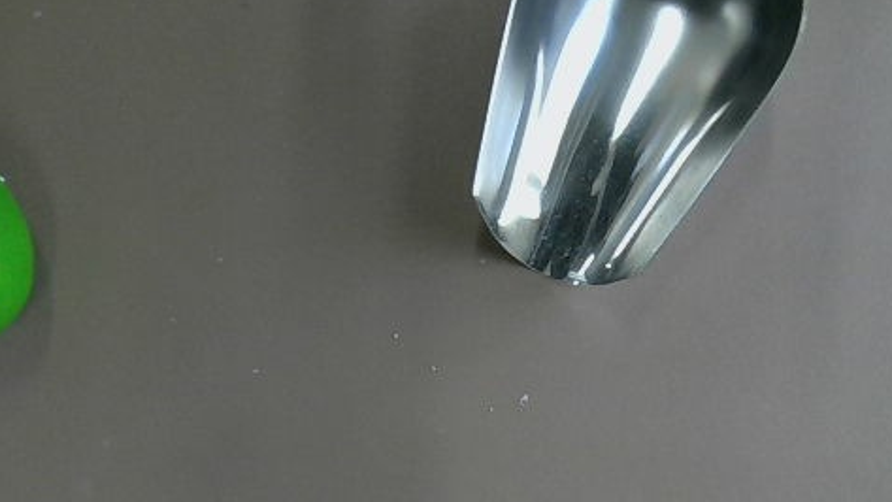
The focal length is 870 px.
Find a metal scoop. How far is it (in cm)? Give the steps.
Position in the image: (628, 99)
Opposite edges: (495, 66), (755, 121)
Span in pixels = √((755 − 495)² + (121 − 66)²) = 266 px
Real span ≈ 9.2 cm
Depth = focal length × real span / span in pixels = 870 × 9.2 / 266 = 30.1 cm
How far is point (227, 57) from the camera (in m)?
0.329
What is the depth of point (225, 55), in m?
0.329
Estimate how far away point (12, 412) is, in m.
0.325
